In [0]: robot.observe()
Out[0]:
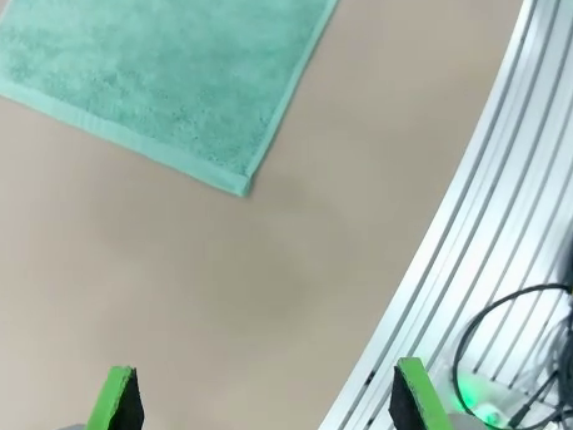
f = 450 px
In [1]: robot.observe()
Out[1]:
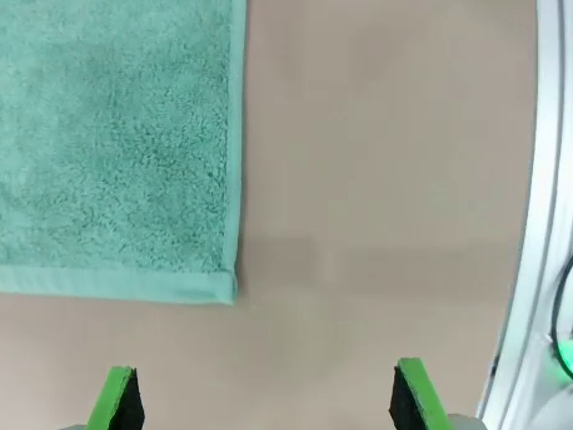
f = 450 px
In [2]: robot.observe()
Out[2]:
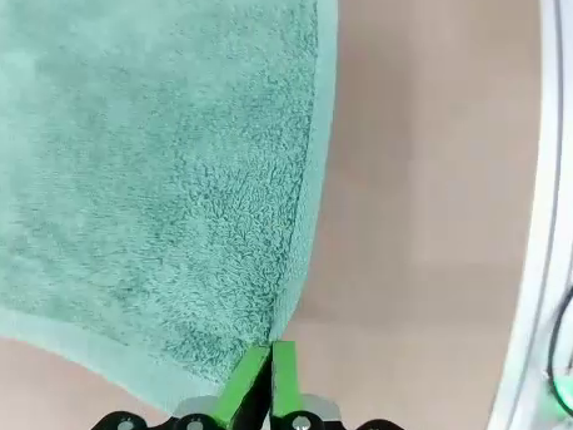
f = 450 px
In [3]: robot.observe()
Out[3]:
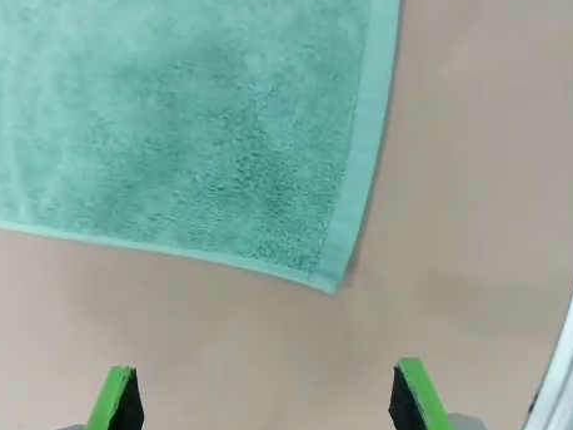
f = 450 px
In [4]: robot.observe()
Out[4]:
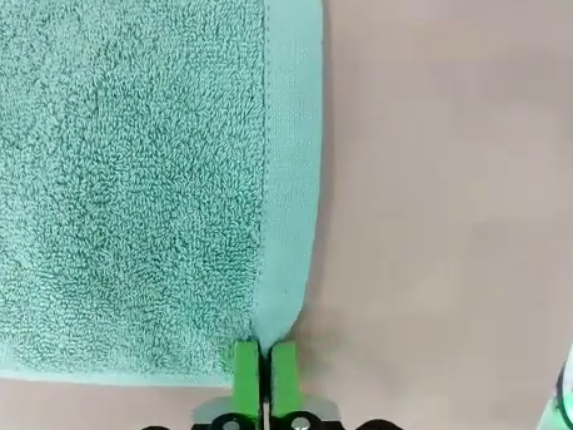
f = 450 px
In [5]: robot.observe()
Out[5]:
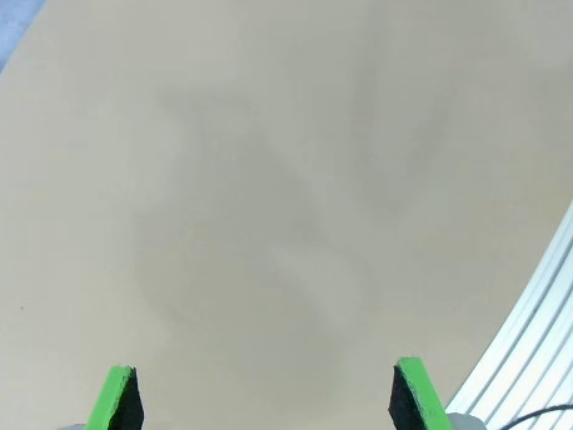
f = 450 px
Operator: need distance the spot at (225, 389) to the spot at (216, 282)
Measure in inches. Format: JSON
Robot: {"answer_in": 4}
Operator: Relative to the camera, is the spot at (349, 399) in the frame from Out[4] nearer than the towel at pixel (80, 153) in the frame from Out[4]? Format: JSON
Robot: {"answer": false}
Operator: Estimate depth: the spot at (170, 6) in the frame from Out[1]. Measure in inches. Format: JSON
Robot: {"answer_in": 8}
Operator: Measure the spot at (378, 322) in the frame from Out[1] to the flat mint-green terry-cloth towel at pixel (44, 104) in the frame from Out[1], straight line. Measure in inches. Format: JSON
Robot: {"answer_in": 9}
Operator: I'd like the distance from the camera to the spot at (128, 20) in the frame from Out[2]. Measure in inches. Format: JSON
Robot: {"answer_in": 7}
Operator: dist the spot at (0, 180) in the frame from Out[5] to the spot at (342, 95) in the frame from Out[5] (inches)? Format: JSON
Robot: {"answer_in": 15}
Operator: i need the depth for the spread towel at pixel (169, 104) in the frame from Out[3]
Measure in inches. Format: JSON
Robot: {"answer_in": 11}
